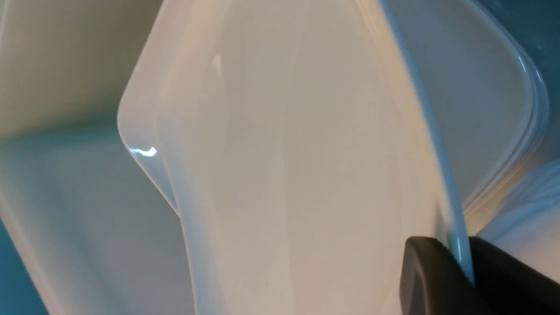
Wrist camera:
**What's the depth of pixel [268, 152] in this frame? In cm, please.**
28.4

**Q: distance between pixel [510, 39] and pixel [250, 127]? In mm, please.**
163

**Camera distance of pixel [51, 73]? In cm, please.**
34.8

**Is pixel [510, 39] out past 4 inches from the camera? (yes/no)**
yes

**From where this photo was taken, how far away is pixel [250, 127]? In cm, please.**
28.9

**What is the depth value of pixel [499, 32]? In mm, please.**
241

